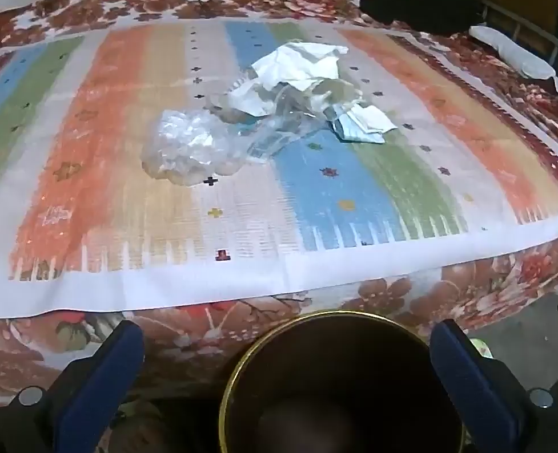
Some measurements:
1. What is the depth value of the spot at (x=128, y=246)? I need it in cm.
32.0 cm
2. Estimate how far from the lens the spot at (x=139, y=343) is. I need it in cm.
10.4 cm
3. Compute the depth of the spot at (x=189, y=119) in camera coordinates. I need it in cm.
37.6 cm
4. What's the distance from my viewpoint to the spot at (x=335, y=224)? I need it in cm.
37.0 cm
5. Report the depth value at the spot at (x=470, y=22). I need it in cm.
107.1 cm
